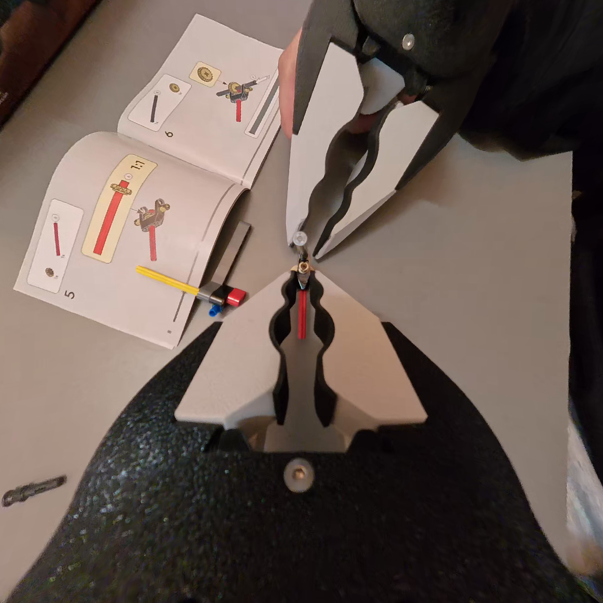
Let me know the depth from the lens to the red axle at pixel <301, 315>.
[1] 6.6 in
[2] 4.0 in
[1]
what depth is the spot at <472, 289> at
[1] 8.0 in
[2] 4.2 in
[1]
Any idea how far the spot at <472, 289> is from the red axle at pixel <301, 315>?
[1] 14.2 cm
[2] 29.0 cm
[1]
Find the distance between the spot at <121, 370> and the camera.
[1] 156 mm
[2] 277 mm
[1]
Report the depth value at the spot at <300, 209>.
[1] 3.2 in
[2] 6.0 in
[2]
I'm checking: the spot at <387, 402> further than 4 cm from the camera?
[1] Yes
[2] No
[1]
